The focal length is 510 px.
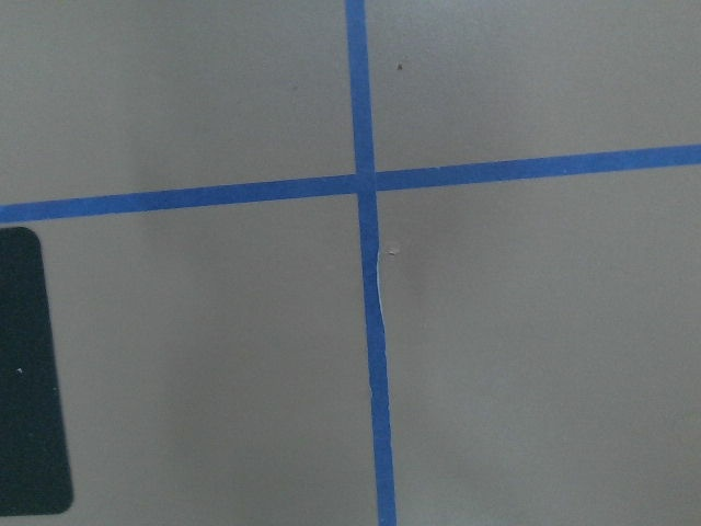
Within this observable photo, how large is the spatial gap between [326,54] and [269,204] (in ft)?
0.274

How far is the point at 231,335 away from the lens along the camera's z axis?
27.9 centimetres

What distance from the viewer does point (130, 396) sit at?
0.934 feet

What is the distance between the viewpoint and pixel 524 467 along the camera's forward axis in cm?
27.8

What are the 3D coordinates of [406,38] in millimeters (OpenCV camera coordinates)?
(29, -114, 260)

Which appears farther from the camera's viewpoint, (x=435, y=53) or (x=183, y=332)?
(x=183, y=332)

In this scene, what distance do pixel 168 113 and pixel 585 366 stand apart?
0.261 metres

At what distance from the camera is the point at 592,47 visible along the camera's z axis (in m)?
0.256

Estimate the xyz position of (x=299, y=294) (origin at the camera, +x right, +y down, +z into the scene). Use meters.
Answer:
(-0.028, 0.018, 0.275)

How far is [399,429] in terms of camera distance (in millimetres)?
279

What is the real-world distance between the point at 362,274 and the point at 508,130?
0.107 m

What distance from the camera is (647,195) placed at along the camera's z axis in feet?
0.858

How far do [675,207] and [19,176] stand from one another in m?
0.351

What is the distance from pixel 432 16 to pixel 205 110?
0.127 m

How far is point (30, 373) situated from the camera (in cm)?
28.6

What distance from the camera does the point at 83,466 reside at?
11.41 inches

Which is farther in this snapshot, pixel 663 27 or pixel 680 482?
pixel 680 482

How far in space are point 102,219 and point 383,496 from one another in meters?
0.219

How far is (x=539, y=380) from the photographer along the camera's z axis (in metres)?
0.273

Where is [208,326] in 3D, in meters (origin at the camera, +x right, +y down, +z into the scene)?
(-0.078, 0.036, 0.279)
